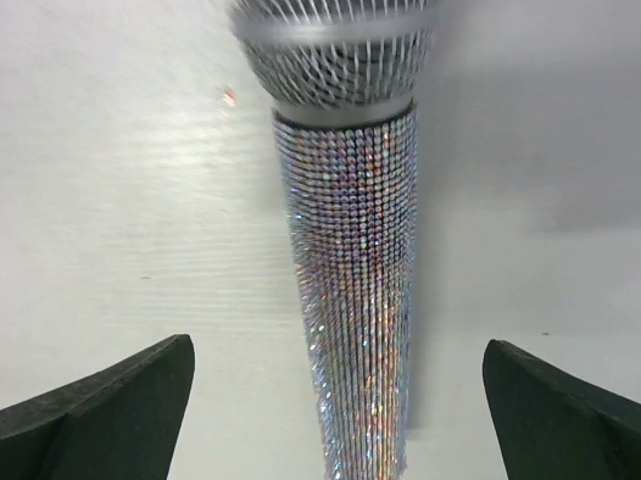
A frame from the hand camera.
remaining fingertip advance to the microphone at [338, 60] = 0.8 inches.
